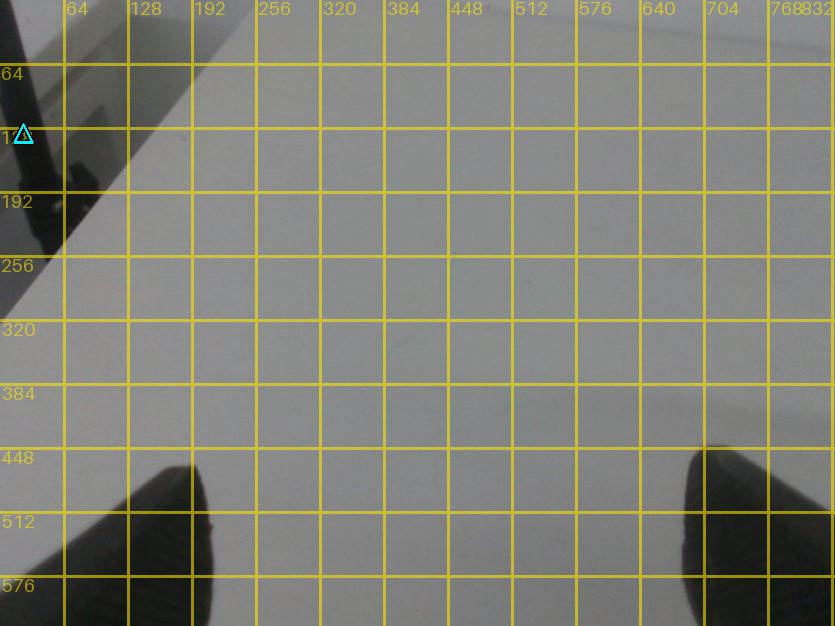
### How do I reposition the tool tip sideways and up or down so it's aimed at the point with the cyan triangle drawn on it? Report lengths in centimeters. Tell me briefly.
Move 22.6cm left and 0.9cm up.

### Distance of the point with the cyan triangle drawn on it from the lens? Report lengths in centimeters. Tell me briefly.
Its depth is about 43.5cm.

